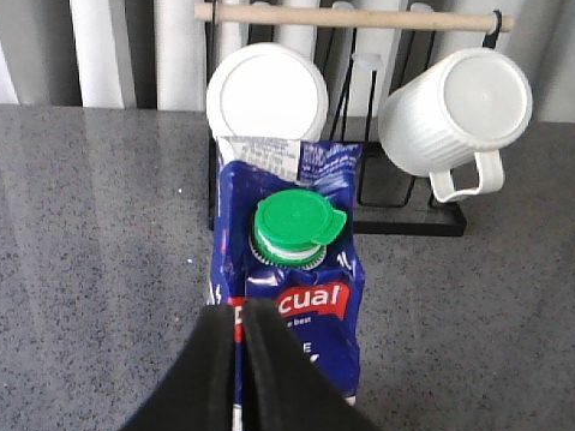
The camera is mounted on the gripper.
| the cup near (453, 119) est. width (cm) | 11 |
